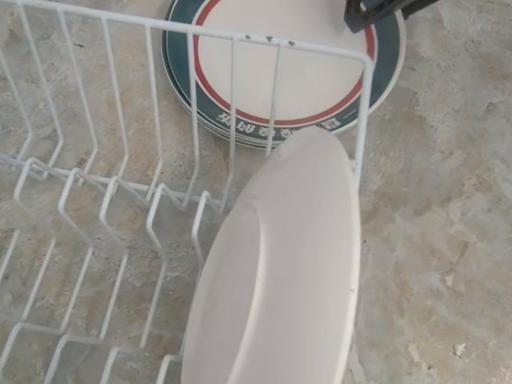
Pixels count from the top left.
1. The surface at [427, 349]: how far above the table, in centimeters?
0.0 cm
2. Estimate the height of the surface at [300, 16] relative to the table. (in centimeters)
1.6 cm
